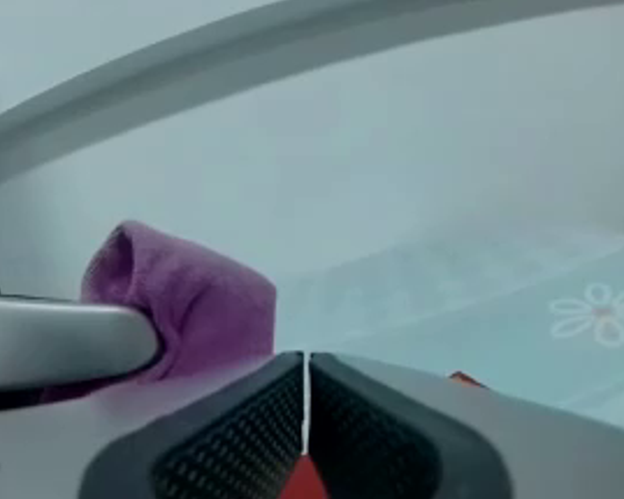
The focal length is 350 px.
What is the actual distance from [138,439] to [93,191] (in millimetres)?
1129

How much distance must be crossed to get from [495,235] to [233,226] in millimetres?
701

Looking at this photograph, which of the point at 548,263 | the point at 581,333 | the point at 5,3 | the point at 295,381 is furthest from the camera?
the point at 5,3

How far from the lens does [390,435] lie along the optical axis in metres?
0.077

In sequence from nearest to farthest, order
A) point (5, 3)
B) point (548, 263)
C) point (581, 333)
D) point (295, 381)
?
point (295, 381)
point (581, 333)
point (548, 263)
point (5, 3)

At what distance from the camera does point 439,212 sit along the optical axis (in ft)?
3.252

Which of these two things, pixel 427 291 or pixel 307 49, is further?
pixel 307 49

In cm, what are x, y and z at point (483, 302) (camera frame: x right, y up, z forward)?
(28.0, -9.5, 55.4)

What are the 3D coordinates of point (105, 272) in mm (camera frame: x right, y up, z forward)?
(-85, -12, 136)

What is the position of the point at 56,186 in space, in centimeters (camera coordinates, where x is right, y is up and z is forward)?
(-81.5, 16.8, 96.5)

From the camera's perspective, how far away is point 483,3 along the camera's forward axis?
0.842m

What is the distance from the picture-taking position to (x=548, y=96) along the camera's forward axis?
2.985 ft

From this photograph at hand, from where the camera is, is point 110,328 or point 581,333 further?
point 581,333

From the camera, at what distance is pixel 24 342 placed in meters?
0.102

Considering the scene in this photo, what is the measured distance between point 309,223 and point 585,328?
729mm

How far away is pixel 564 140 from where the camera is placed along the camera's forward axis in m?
0.943

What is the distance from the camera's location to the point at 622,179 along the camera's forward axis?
0.975 metres

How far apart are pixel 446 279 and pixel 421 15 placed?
763 millimetres

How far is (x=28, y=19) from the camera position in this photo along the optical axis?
0.710m

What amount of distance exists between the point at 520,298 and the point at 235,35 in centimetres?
91.6

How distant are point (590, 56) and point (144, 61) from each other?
142.4 centimetres

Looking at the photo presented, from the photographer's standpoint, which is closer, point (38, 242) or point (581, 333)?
point (581, 333)

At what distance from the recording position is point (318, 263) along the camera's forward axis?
1.026 m
